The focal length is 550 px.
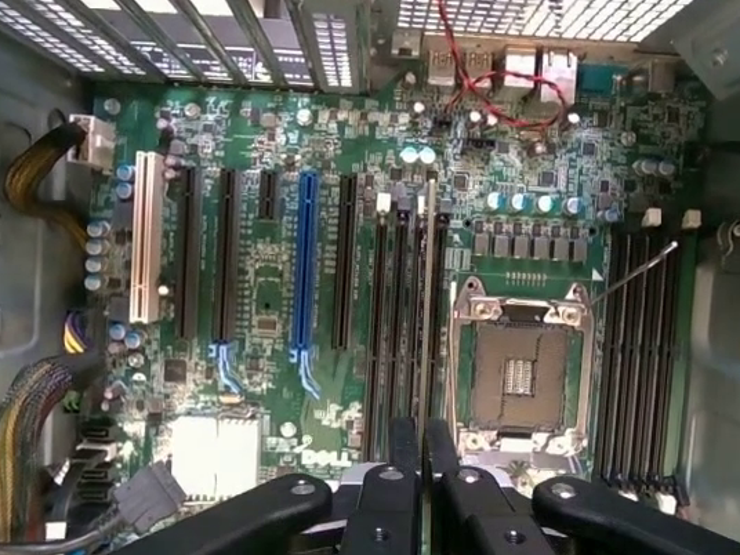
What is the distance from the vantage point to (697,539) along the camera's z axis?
8.4 centimetres

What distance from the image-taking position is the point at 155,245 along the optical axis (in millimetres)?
274

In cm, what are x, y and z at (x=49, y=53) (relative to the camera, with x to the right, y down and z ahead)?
(-14.3, -10.0, 24.1)

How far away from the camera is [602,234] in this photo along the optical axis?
0.285 meters

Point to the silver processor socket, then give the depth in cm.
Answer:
(515,356), 28.6 cm

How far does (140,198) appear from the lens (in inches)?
10.50

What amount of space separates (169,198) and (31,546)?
164mm

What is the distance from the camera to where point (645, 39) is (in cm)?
23.9

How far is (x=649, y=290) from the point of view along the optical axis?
28.3cm

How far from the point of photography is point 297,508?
0.096m

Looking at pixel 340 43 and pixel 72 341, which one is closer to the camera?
pixel 340 43

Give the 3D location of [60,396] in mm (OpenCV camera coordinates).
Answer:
(-123, 47, 214)

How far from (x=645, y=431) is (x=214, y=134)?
277 mm

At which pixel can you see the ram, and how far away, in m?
(430, 301), 0.284 m

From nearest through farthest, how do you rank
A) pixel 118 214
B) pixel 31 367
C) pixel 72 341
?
pixel 31 367 → pixel 72 341 → pixel 118 214

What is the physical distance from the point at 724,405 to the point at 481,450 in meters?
0.122

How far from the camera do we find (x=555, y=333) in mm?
286

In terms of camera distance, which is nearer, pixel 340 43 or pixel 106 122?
pixel 340 43

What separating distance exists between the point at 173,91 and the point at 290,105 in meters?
0.061
